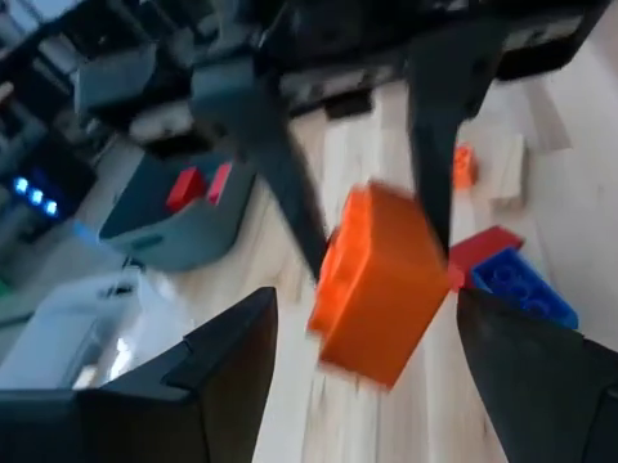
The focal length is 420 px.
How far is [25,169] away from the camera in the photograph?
2.894m

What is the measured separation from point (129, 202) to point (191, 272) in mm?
124

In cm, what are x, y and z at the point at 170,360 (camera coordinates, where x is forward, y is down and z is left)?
(6.8, 2.1, 2.2)

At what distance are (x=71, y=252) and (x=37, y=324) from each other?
262.4cm

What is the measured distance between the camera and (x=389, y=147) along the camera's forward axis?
0.455 m

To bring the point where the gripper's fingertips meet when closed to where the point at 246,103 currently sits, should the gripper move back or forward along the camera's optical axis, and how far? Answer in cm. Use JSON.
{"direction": "forward", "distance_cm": 2.7}

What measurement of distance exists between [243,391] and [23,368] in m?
0.415

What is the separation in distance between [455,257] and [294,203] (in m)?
0.190

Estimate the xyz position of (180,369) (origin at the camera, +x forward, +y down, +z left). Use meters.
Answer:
(0.065, 0.021, 0.020)

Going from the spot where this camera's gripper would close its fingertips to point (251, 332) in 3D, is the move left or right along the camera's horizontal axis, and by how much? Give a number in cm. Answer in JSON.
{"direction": "left", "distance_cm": 2.6}

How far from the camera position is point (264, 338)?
91mm

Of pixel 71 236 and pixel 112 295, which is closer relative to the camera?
pixel 112 295

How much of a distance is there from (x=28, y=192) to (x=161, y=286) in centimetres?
302.8

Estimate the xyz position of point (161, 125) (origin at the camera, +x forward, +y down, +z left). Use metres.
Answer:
(0.164, -0.041, 0.057)

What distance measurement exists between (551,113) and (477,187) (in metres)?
0.102

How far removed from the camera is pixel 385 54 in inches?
5.83

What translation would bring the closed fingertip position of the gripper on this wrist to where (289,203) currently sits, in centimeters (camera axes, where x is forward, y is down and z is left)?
(3.3, -2.9, 2.2)

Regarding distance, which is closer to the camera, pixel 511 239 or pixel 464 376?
pixel 464 376

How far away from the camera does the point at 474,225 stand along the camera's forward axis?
0.332 m

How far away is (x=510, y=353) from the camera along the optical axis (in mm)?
79

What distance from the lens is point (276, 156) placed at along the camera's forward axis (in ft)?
0.466

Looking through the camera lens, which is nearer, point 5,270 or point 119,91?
point 119,91

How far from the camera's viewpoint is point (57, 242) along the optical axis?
9.616 ft

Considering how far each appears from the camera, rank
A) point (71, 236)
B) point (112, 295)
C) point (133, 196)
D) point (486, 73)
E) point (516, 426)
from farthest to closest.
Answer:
point (71, 236)
point (133, 196)
point (112, 295)
point (486, 73)
point (516, 426)

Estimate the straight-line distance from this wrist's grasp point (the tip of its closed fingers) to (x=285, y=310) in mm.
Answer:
271

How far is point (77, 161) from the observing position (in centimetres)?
320.4

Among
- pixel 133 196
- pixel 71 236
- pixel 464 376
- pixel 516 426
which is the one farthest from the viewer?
pixel 71 236
